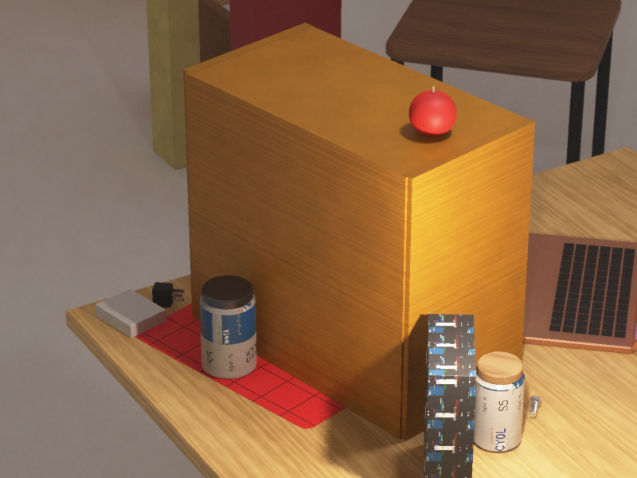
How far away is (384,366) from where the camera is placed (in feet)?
9.278

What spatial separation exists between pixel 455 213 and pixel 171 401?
50.7 cm

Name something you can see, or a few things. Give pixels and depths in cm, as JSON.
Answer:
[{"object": "bolt", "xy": [534, 405], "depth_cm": 291.1}]

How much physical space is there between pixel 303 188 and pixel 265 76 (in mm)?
193

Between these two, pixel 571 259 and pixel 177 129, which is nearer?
pixel 571 259

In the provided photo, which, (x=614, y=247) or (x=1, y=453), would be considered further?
(x=1, y=453)

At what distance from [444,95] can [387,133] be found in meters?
0.093

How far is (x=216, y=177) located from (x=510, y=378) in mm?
518

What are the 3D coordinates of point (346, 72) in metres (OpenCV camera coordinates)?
(0.040, -0.233, 2.931)

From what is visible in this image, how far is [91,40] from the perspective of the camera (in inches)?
215.22

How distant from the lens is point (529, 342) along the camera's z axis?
306.9 centimetres

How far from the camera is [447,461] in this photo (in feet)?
8.814

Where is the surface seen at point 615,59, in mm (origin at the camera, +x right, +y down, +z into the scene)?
(763, -461, 5361)

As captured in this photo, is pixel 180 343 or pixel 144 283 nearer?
pixel 180 343

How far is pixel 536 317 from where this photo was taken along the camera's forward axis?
3.114 metres

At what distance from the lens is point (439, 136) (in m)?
2.759

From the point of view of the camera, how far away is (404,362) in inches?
110.21

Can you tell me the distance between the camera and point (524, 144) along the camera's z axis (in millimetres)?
2799
